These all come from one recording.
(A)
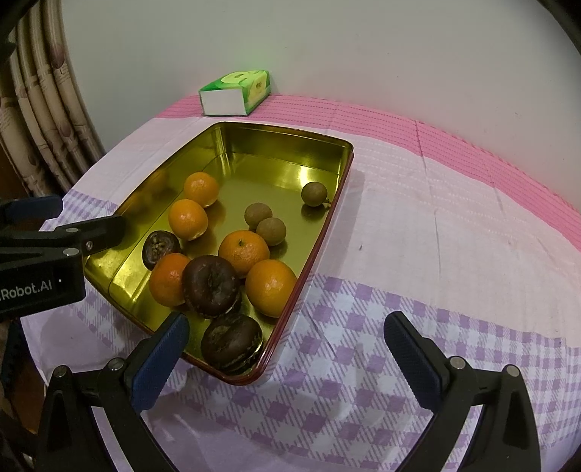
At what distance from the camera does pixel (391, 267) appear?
roughly 0.188m

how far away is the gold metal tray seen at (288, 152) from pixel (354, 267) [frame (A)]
roughly 0.157m

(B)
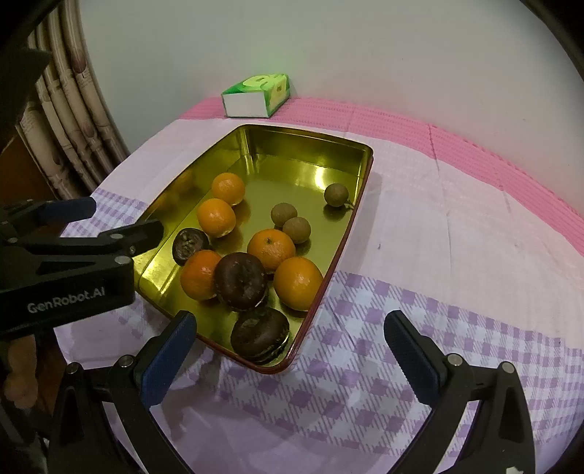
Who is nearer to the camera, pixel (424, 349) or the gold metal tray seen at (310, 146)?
pixel (424, 349)

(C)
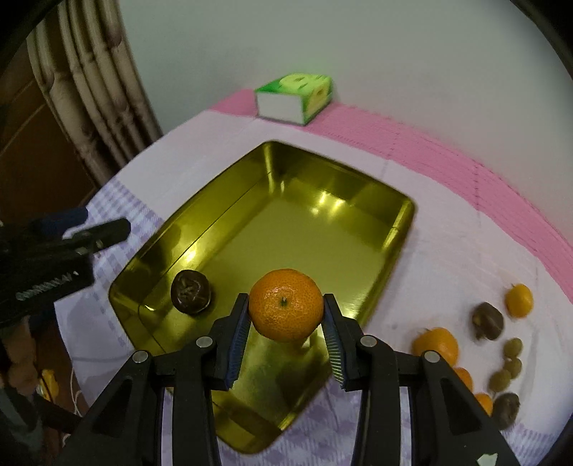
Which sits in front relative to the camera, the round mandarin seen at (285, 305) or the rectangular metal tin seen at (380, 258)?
the round mandarin

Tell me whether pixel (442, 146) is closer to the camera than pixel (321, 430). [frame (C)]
no

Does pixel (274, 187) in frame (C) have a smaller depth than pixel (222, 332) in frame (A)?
no

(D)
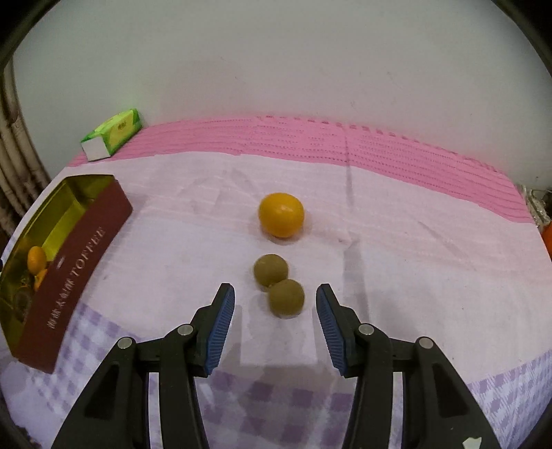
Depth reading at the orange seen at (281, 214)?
roughly 0.164m

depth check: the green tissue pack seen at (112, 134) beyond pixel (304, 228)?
yes

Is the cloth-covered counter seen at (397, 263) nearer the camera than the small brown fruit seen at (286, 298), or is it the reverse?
the small brown fruit

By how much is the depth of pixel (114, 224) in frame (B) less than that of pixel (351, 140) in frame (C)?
0.061m

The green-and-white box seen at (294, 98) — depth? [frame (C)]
roughly 0.296m

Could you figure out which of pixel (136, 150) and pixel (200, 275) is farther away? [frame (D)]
pixel (136, 150)

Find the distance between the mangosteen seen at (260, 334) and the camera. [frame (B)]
roughly 0.133m

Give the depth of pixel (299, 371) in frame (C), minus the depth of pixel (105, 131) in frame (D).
-0.142m

